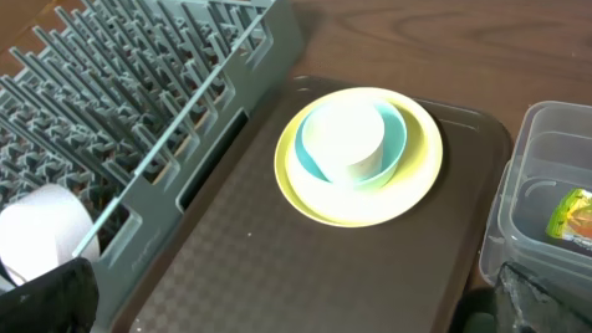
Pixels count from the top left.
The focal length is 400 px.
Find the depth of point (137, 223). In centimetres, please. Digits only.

42.3

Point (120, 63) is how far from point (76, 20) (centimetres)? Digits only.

11.7

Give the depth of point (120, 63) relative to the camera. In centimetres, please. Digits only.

64.7

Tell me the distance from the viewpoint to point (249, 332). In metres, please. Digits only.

0.390

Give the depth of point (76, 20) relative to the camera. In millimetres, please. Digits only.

664

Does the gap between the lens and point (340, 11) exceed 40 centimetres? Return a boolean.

true

